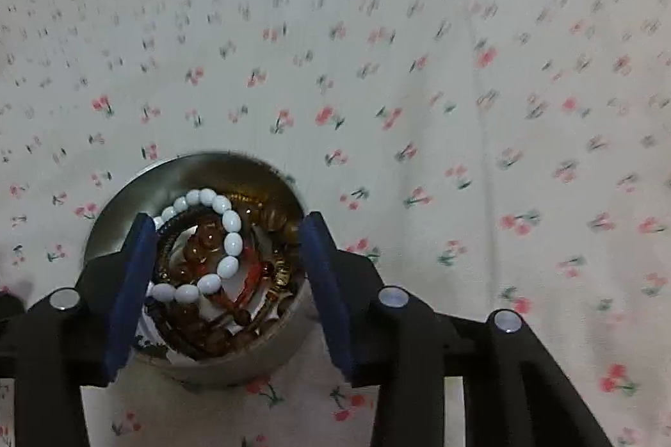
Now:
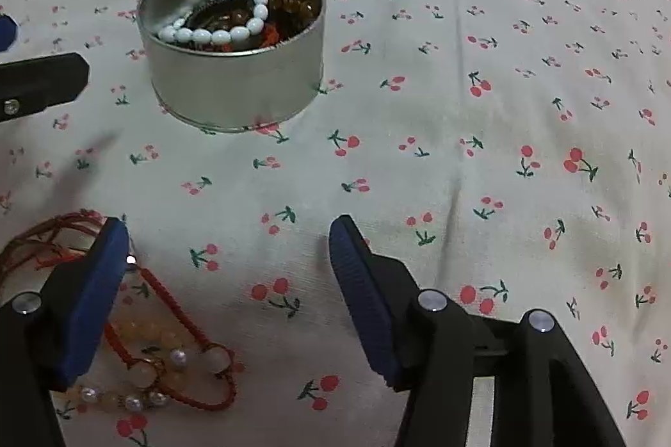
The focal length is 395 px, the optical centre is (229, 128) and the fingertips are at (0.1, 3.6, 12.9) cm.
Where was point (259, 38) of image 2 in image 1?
[236, 278]
